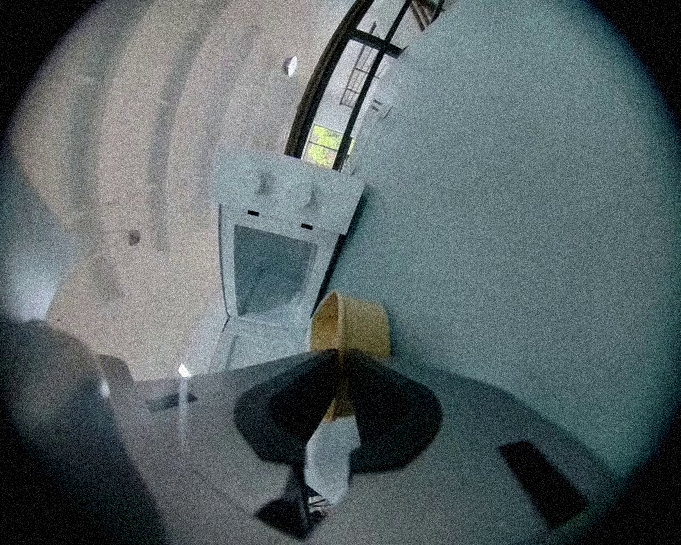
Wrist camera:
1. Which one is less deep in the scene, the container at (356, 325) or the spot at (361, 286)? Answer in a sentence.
Comparing the container at (356, 325) and the spot at (361, 286), the smaller distance from the camera belongs to the container at (356, 325).
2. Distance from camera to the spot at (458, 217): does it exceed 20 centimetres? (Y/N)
N
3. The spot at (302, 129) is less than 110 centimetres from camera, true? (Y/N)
Y
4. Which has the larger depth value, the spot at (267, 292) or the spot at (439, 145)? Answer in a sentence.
In this photo, of the spot at (267, 292) and the spot at (439, 145), the more distant one is the spot at (267, 292).
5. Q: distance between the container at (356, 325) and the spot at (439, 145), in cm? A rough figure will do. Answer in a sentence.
The straight-line distance between the container at (356, 325) and the spot at (439, 145) is 18 centimetres.
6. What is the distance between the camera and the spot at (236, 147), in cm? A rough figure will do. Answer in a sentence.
The camera is separated from the spot at (236, 147) by 18 centimetres.
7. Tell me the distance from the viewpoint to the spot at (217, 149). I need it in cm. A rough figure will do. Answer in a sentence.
The spot at (217, 149) lies at roughly 17 centimetres from the camera.
